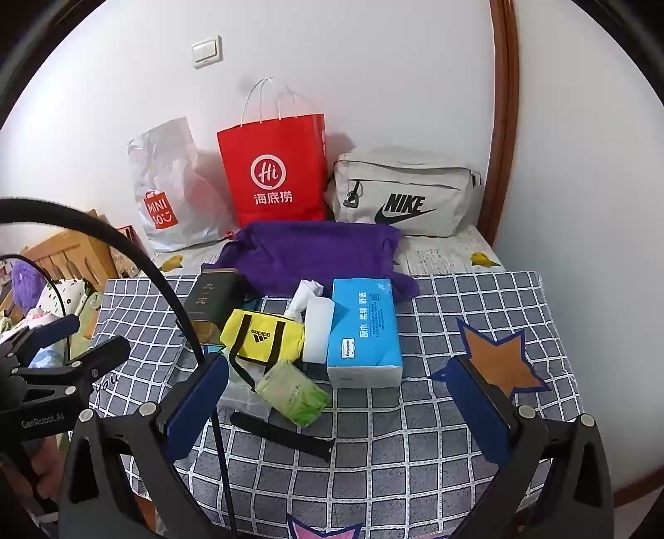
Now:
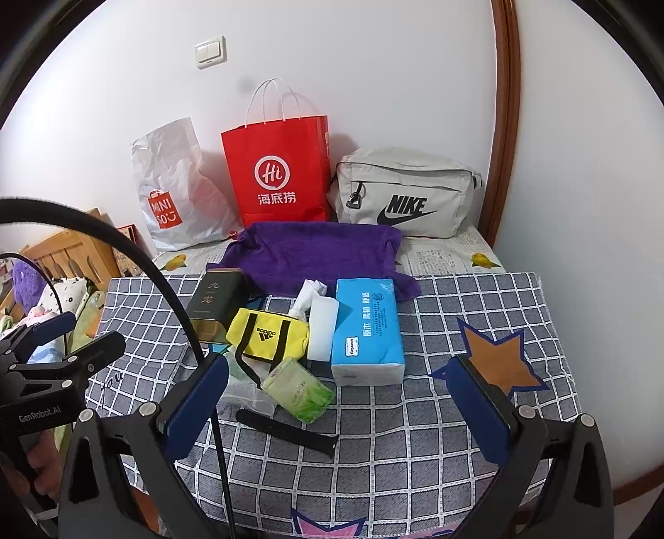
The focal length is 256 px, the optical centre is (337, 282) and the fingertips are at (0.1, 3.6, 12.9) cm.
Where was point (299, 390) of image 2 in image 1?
[294, 393]
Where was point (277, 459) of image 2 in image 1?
[272, 463]
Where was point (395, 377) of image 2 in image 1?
[393, 379]
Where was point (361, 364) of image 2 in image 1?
[358, 366]
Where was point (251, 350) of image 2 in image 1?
[245, 352]
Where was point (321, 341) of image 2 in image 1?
[316, 342]
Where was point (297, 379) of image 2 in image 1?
[292, 382]
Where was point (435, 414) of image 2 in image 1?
[434, 417]
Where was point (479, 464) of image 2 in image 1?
[479, 468]
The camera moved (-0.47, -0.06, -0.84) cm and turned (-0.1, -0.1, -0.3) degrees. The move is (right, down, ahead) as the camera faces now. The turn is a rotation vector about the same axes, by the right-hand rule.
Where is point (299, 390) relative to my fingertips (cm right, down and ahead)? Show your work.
Same point in image 1: (294, 393)
Lens distortion: small
With the camera's turn undone = (294, 393) rotated by (0.1, 0.1, 0.3) degrees = (294, 392)
Shift in x = 294 - 299 = -5 px, too small to triangulate
Depth ≈ 26.4 cm
Right of the camera ≈ -4.2 cm
Down from the camera ≈ 12.0 cm
Offset = (right, down, depth) - fingertips = (-4.2, 12.0, 26.4) - (0.1, 3.6, 12.9) = (-4.3, 8.4, 13.5) cm
Would closing now pinch that exact spot? no
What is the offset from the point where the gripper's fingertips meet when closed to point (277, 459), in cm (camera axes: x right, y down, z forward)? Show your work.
Same point in image 1: (272, 463)
Lens distortion: too large to triangulate
Depth ≈ 24.3 cm
Right of the camera ≈ -7.1 cm
Down from the camera ≈ 21.0 cm
Offset = (right, down, depth) - fingertips = (-7.1, 21.0, 24.3) - (0.1, 3.6, 12.9) = (-7.2, 17.4, 11.4) cm
Would closing now pinch that exact spot? no
